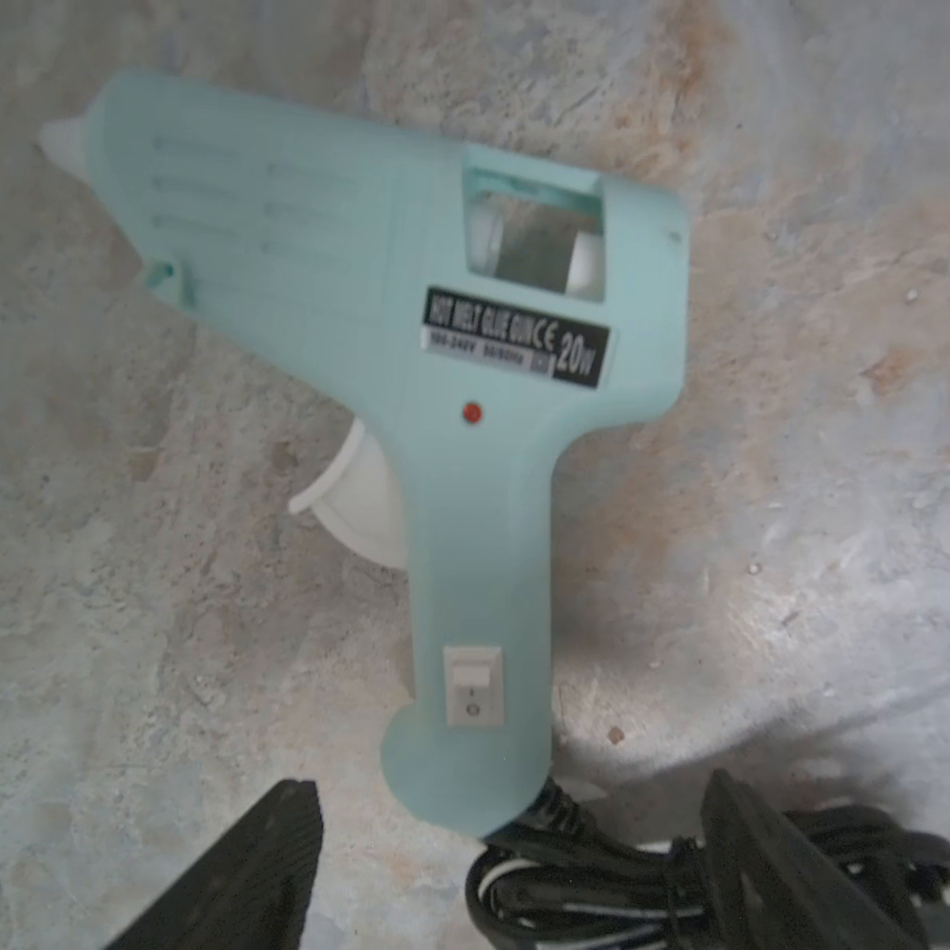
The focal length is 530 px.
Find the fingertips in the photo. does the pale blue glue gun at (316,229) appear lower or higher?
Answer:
The pale blue glue gun at (316,229) is higher in the photo.
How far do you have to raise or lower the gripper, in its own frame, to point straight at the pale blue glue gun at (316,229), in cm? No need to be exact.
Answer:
Move the gripper 9 cm up.
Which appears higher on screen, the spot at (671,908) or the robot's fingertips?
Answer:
The robot's fingertips are higher in the image.
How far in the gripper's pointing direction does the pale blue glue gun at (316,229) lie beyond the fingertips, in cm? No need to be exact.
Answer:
About 3 cm along the axis.
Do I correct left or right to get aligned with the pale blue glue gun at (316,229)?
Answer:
My answer: left.
